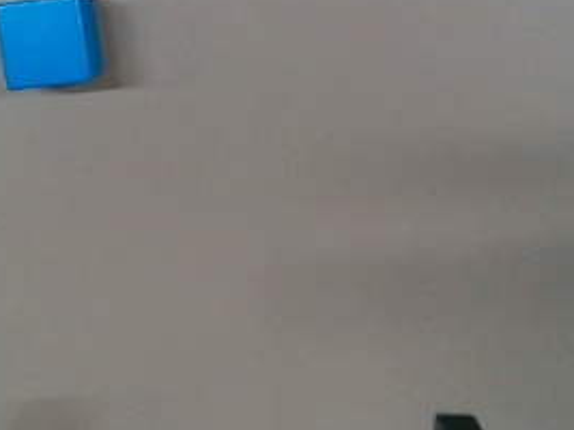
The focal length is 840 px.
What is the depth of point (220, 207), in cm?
54.0
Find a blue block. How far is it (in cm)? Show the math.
Pixel: (48, 35)
Edges: (1, 48), (97, 36)
Size in the image = sqrt((97 - 1)^2 + (48 - 36)^2) = 97 px
Actual size ≈ 5.4 cm
Distance = focal length * actual size / size in the image = 840 * 5.4 / 97 = 46.8 cm
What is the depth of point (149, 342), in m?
0.556
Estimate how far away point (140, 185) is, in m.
0.536
